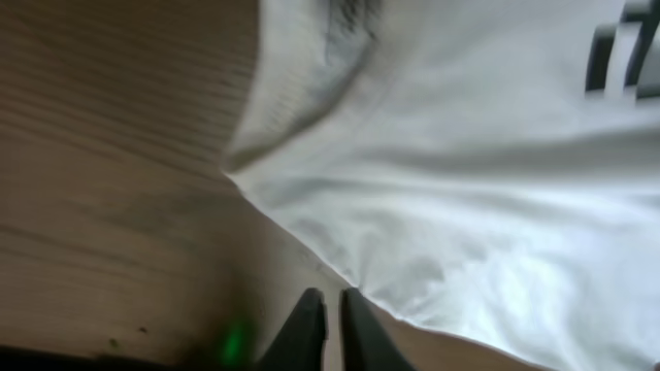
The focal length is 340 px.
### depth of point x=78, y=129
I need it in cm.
Approximately 16.0 cm.

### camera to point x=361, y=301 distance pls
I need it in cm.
Approximately 8.4 cm.

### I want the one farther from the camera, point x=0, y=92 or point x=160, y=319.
Point x=160, y=319.

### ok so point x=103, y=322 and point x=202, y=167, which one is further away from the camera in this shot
Point x=103, y=322.

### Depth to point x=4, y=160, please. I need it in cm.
Approximately 17.0 cm.

